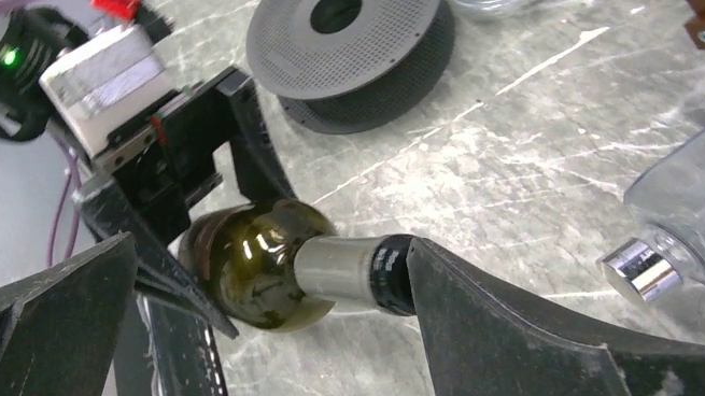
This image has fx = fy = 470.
How close are the fingertips to the grey perforated disc located at [312, 60], distance-wise? Give it in inches. -> 12.4 in.
How long is a straight line from the fingertips to the dark wine bottle? Give it in inches. -> 3.3 in.
